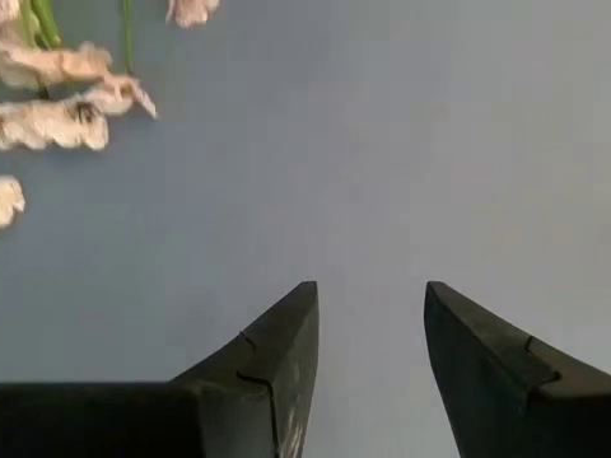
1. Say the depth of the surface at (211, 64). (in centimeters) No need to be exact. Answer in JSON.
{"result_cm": 20}
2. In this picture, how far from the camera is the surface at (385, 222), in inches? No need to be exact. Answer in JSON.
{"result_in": 8}
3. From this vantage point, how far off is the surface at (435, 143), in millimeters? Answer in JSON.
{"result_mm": 218}
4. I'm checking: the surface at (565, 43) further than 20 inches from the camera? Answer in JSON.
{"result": false}
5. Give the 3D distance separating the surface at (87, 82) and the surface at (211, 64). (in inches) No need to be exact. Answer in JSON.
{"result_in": 2}
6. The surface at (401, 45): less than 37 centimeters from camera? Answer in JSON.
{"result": true}
